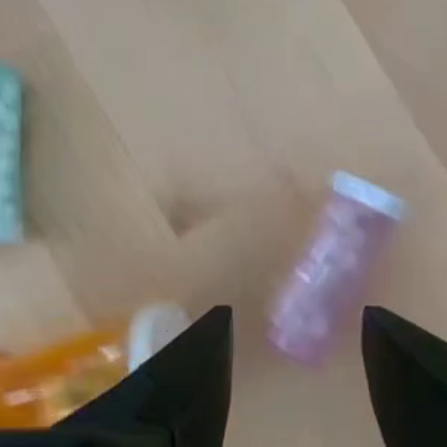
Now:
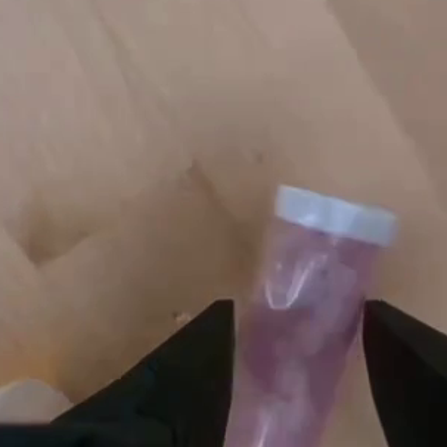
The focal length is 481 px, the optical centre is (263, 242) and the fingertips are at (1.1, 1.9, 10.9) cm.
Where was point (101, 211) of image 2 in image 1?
[221, 199]
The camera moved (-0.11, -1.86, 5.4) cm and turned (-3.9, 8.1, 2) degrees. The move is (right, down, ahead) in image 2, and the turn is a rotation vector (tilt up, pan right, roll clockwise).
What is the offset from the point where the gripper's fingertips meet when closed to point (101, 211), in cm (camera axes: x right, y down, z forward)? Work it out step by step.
In image 1: (221, 199)
Lens distortion: small
Corrected for the turn = (221, 199) rotated by (3.9, -8.1, -2) degrees = (148, 167)
Disparity in x = 148 − 101 = 47 px
Pixels from centre = 148 − 263 = -115 px
Depth = (focal length × move right − pixels from centre × move ahead) ÷ disparity = (481 × (-0.11) − (-115) × 5.4) ÷ 47 = (-52.91 − (-621)) ÷ 47 = 568.09 ÷ 47 = 12.1 cm
Right of the camera = (x − centre x) × depth ÷ focal length = (101 − 263) × 12.1 ÷ 481 = -4.1 cm
Down from the camera = (y − centre y) × depth ÷ focal length = (211 − 242) × 12.1 ÷ 481 = -0.8 cm
From the fingertips = (right, down, depth) − fingertips = (-4.1, -0.8, 12.1) − (1.1, 1.9, 10.9) = (-5.2, -2.7, 1.2) cm
Between the fingers? no
